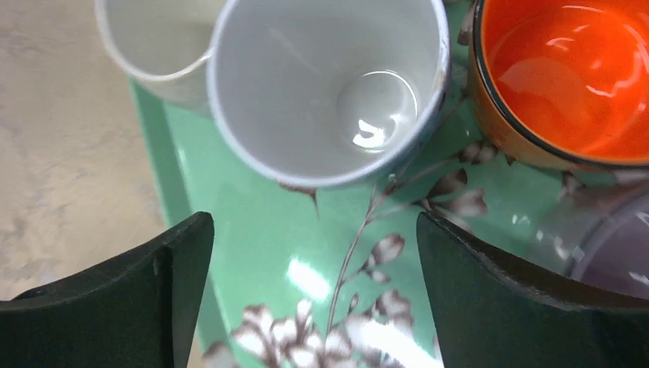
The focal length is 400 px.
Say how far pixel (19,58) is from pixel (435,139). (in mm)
345 mm
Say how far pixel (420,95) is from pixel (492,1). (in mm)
78 mm
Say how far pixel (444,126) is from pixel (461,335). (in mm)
131 mm
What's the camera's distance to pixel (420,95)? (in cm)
21.0 cm
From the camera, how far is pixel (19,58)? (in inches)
12.7 in
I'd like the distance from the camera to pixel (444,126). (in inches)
8.4 in
